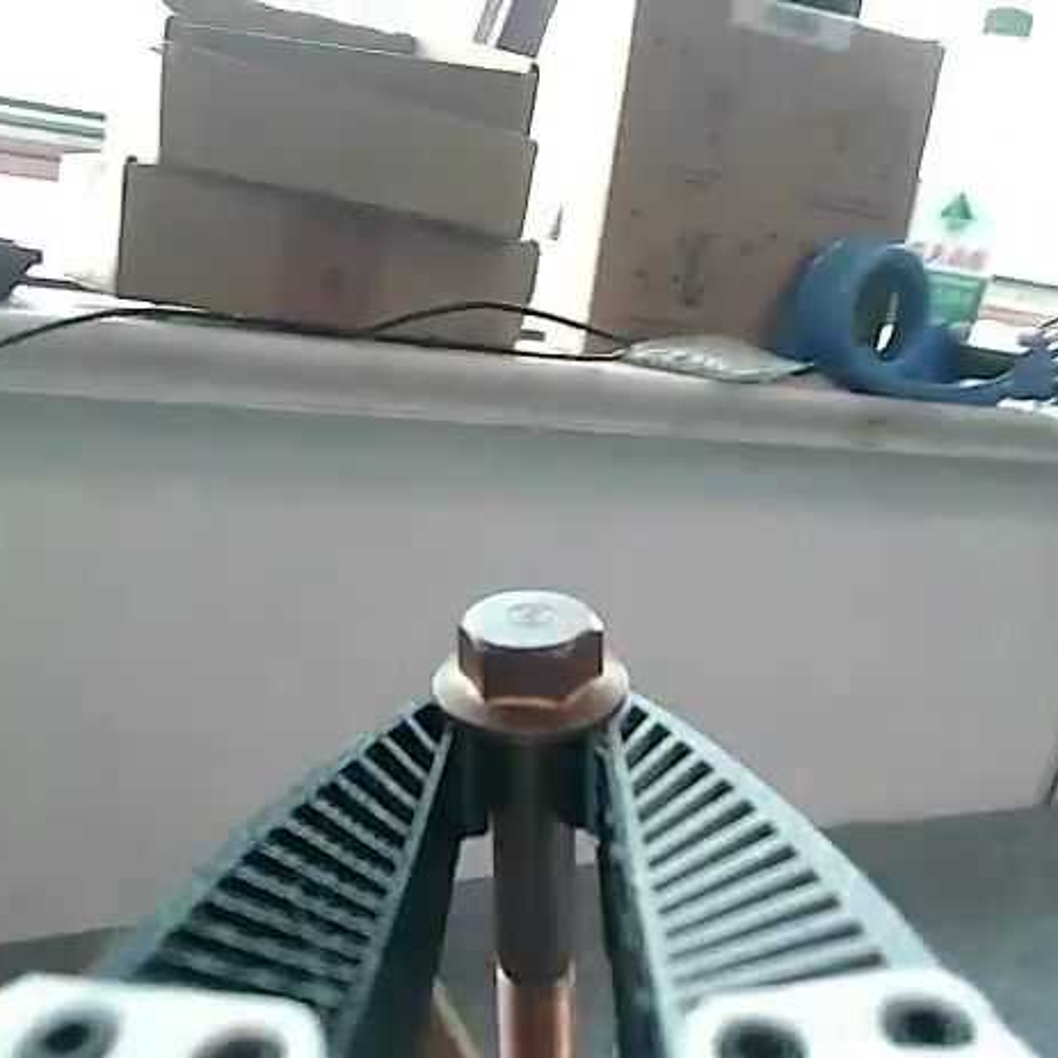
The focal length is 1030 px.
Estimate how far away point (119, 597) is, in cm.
41.6
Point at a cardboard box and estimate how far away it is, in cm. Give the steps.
Position in the image: (209, 241)
Edges: (122, 227), (529, 291)
Size in the image = √((529 - 122)² + (291 - 227)²) = 412 px
True size ≈ 16.3 cm
Depth = focal length · true size / size in the image = 1030 · 16.3 / 412 = 40.8 cm
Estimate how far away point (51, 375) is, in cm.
36.1
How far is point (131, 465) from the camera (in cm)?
40.4
